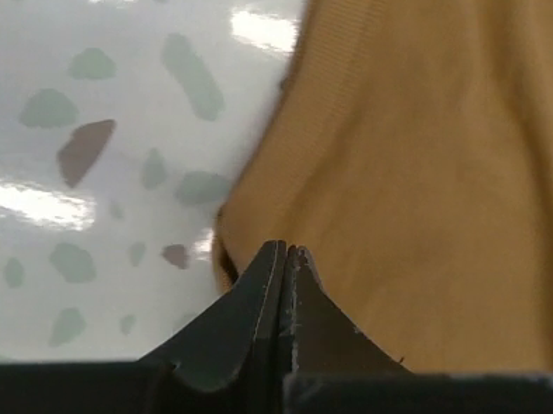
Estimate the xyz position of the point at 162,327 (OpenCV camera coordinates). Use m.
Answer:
(-0.043, 0.046, 0.217)

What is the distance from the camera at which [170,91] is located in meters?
0.190

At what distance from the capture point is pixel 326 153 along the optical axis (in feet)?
0.662

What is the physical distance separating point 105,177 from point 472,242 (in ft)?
0.479

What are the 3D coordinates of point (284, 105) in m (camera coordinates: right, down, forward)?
(0.003, -0.036, 0.195)

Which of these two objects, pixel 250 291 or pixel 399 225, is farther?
pixel 399 225

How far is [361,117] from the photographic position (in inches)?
7.89

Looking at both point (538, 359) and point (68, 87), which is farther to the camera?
point (538, 359)

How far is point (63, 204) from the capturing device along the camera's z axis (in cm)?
19.7

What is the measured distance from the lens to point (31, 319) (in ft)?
0.682

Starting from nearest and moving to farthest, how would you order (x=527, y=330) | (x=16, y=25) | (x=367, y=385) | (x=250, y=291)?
1. (x=367, y=385)
2. (x=250, y=291)
3. (x=16, y=25)
4. (x=527, y=330)

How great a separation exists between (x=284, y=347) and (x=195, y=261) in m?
0.131

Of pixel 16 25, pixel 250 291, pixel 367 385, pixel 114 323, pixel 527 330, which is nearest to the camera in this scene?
pixel 367 385

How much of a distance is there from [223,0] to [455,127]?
9.9 centimetres

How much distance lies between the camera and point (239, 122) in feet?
0.645

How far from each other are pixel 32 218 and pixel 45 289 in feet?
0.090

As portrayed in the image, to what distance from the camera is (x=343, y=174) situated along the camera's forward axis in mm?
207

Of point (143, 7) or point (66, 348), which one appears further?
point (66, 348)

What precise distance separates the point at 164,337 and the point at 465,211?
0.129m

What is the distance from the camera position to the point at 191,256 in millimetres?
210

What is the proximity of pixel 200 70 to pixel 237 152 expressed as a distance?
0.105 ft

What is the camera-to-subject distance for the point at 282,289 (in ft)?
0.360

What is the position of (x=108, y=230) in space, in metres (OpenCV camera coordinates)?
(-0.060, 0.008, 0.202)
